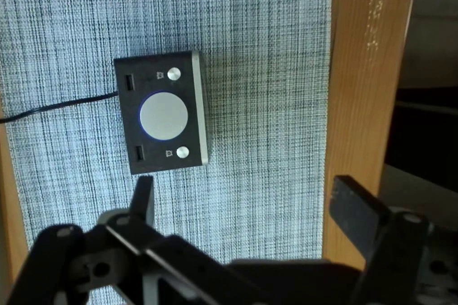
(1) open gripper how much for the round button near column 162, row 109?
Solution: Roughly 1.5 in
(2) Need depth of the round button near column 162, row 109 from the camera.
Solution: Roughly 10.3 in
